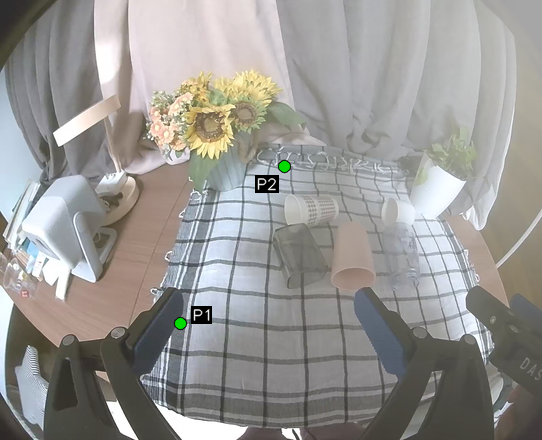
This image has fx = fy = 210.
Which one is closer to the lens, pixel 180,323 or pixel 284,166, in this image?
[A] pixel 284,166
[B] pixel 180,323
B

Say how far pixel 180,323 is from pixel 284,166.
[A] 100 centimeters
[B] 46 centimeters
B

